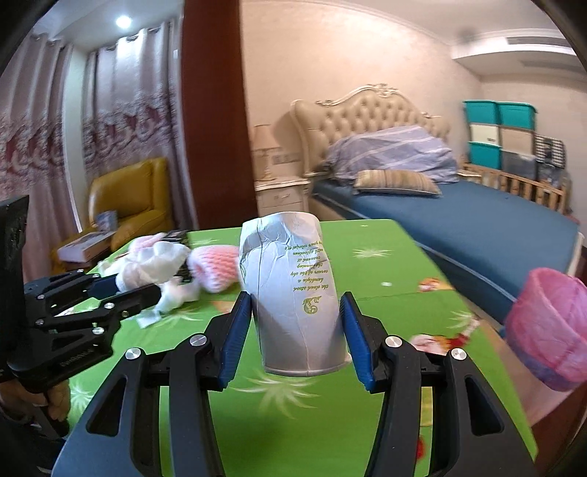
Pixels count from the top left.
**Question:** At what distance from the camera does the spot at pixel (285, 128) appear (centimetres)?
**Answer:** Around 191.0 cm

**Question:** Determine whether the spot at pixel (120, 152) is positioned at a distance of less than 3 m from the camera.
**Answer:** Yes

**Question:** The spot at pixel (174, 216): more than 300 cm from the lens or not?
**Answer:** No

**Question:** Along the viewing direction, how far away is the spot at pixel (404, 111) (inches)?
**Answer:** Around 77.8 in

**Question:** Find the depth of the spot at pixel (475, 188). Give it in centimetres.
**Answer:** Around 147.8 cm

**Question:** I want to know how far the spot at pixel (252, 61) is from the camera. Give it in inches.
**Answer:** Around 63.7 in

